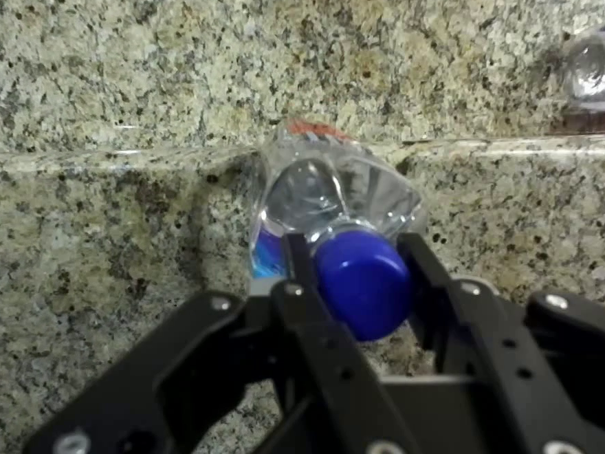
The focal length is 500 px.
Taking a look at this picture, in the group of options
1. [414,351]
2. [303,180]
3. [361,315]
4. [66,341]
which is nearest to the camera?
[361,315]

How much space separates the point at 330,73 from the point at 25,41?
0.248 meters

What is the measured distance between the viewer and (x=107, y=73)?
15.79 inches

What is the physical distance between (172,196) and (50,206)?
79mm

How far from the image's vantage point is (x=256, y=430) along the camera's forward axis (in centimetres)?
38.0

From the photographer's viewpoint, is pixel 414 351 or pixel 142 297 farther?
pixel 414 351

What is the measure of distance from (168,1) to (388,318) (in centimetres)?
34.0

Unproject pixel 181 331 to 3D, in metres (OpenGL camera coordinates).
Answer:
(-0.027, -0.023, -0.108)

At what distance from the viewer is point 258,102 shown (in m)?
0.418

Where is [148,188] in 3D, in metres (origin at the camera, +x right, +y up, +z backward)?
(-0.099, 0.025, -0.315)

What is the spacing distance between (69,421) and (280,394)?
0.048 meters

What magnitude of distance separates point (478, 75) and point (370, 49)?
9.3cm

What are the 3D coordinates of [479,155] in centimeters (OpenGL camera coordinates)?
(11.0, 4.5, -32.6)

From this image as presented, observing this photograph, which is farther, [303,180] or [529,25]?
[529,25]

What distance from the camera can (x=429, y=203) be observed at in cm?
33.2

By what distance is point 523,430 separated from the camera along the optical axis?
0.078 metres

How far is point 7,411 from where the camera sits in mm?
351

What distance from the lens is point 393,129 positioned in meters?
0.434

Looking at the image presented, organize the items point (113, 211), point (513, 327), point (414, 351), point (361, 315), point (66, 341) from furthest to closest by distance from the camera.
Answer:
point (414, 351) > point (66, 341) > point (113, 211) > point (361, 315) > point (513, 327)

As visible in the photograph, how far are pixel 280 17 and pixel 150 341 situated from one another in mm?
353

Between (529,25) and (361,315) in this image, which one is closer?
(361,315)

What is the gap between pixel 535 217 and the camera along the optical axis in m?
0.339

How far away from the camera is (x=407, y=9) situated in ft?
1.341
